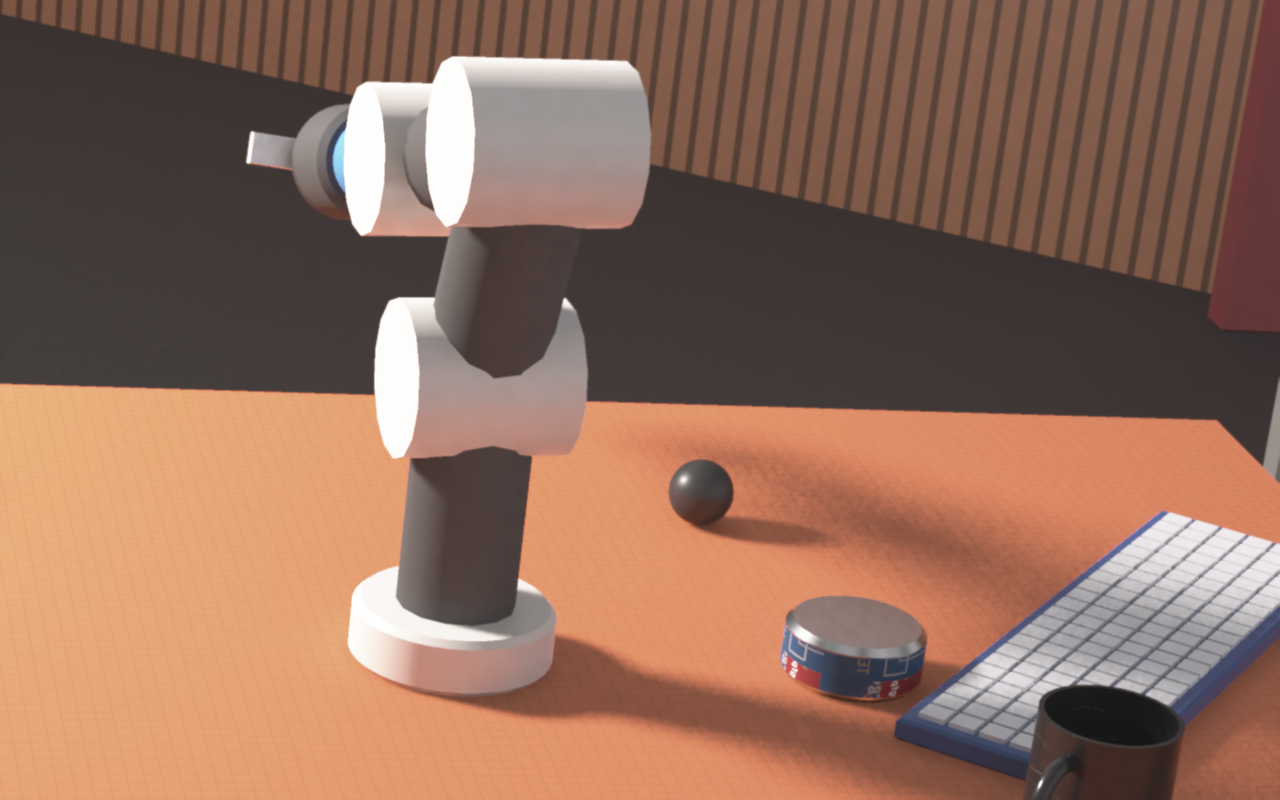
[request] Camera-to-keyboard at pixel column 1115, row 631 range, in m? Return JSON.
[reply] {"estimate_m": 2.30}
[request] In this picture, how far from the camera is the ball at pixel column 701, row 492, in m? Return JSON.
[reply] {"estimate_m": 2.40}
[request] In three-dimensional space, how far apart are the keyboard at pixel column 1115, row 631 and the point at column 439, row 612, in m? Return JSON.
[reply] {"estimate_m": 0.44}
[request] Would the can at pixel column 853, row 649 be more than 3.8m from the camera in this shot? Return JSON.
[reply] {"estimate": false}
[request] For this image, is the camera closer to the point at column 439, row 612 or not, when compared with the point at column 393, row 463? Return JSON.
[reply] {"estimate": true}
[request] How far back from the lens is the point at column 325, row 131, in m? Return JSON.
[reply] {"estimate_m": 2.36}
